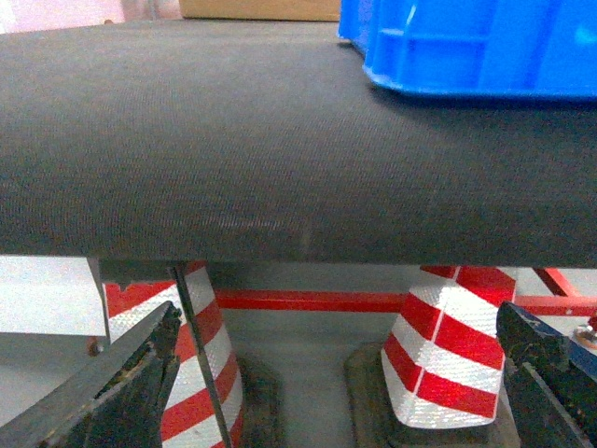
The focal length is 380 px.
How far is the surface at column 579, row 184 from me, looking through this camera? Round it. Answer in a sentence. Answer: The distance from the camera to the surface at column 579, row 184 comes out to 17 centimetres.
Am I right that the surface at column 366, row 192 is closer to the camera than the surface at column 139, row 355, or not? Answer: No.
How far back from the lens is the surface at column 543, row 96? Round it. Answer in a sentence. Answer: The estimated depth of the surface at column 543, row 96 from the camera is 18 centimetres.
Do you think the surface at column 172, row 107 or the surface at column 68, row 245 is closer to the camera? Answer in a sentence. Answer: In the depth comparison of the surface at column 172, row 107 and the surface at column 68, row 245, the closer one is the surface at column 68, row 245.
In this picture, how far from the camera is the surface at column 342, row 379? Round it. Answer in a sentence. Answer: From the lens, the surface at column 342, row 379 is about 103 centimetres away.
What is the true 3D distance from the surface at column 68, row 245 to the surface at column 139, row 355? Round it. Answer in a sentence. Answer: The 3D distance between the surface at column 68, row 245 and the surface at column 139, row 355 comes to 12 centimetres.
